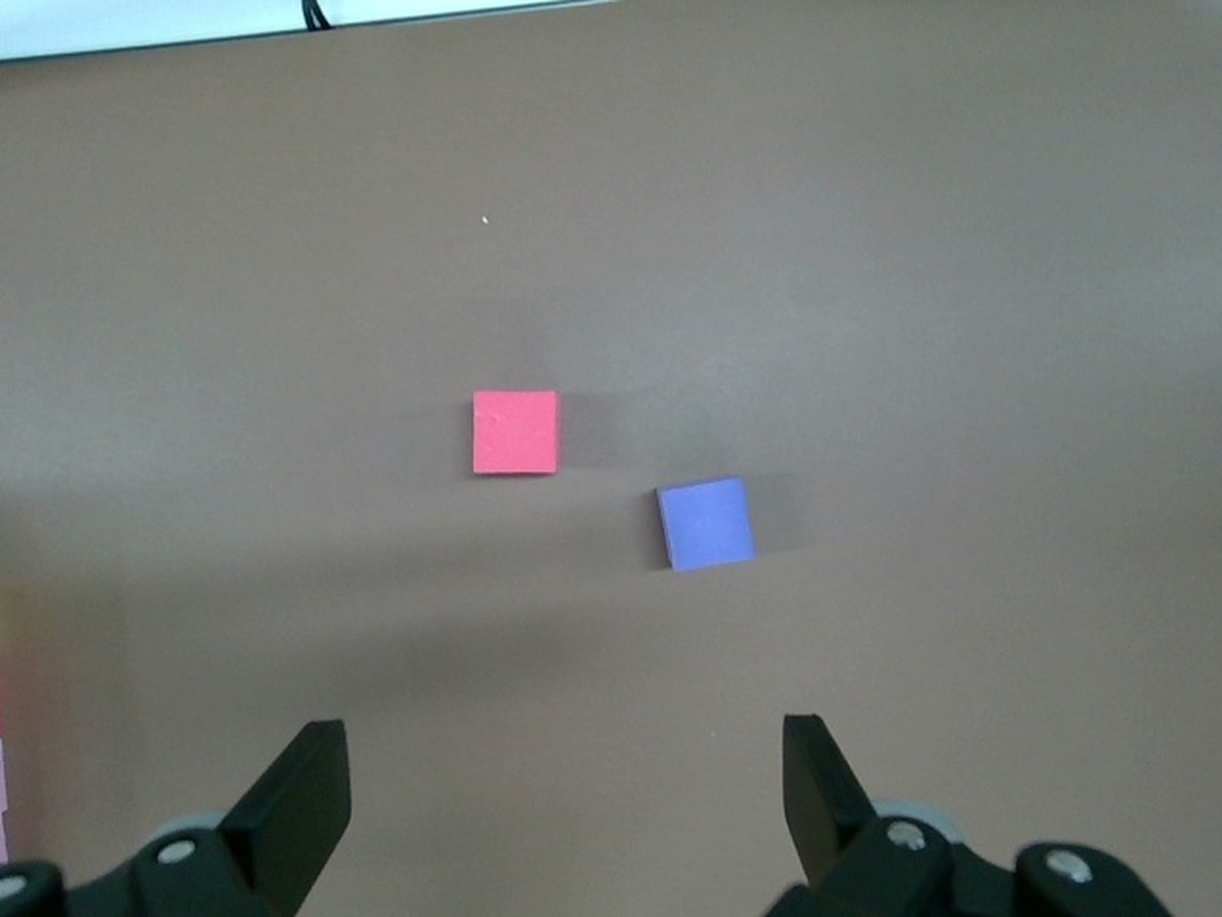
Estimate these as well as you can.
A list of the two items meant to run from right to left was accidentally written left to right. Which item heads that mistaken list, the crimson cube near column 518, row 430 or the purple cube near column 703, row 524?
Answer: the crimson cube
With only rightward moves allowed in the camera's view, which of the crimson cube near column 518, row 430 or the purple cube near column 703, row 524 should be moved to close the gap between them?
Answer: the crimson cube
